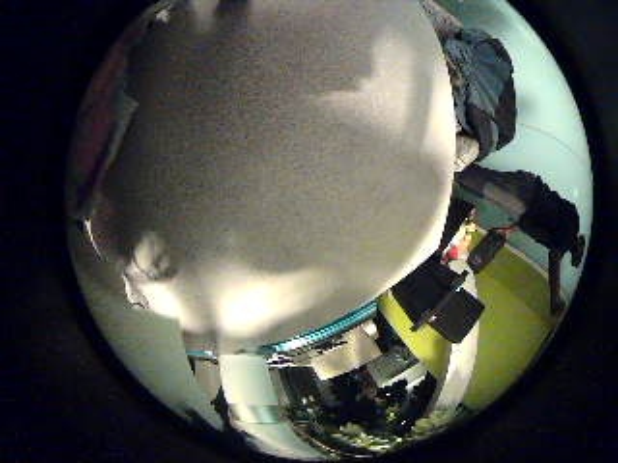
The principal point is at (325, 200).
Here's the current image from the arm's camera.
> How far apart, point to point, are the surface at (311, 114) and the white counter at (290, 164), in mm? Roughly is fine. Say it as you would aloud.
Twenty-one millimetres.
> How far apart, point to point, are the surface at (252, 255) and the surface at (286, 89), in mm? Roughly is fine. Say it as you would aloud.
Seventy-one millimetres.
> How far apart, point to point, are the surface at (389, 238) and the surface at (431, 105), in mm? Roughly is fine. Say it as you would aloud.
Ninety-five millimetres.
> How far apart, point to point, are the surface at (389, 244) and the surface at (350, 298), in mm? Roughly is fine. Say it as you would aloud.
Fifty-nine millimetres.
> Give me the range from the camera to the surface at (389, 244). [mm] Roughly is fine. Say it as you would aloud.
Ninety-nine millimetres.
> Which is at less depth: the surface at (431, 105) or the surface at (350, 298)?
The surface at (431, 105).
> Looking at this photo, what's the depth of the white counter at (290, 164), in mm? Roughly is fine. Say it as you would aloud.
Fifty-four millimetres.
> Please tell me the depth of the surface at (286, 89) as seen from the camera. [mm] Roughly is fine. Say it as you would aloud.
Forty-three millimetres.
